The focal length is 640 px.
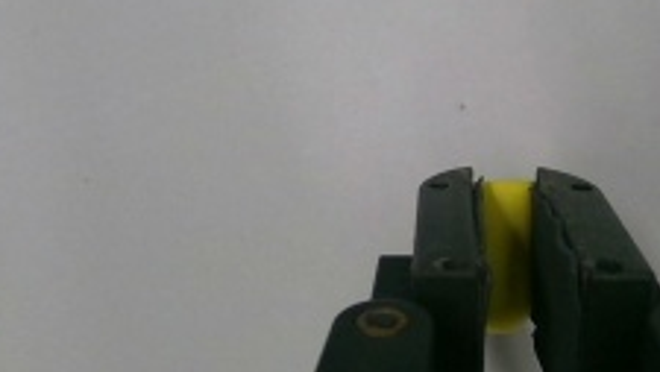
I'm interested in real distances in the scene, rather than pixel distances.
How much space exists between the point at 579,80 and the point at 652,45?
17 mm

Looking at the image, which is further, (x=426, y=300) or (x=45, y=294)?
(x=45, y=294)

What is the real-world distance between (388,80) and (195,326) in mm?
63

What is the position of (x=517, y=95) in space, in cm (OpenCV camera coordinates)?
(3.9, -1.9, 12.8)

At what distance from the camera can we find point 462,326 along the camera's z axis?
6.5cm

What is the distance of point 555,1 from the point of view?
130 millimetres

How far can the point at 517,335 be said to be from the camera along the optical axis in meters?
0.118

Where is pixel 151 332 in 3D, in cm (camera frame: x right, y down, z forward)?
(-3.5, 2.9, 13.5)

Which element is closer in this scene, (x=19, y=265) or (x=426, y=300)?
(x=426, y=300)

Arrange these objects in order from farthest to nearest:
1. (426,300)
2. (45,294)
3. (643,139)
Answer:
(45,294) > (643,139) > (426,300)

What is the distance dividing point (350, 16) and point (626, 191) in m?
0.069

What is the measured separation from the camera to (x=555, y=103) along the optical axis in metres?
0.126

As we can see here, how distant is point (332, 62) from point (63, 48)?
0.061m

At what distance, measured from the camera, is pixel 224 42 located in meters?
0.144

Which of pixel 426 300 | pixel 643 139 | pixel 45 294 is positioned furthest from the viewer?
pixel 45 294

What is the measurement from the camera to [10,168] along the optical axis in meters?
0.149

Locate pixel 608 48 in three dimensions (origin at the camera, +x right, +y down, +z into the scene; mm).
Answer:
(58, -29, 126)

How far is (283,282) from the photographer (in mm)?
131

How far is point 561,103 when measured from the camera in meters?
0.126

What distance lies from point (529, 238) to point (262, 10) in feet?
0.277

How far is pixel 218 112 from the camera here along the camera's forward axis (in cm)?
14.1

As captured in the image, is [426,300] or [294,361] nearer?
[426,300]

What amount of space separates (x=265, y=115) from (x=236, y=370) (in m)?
0.052
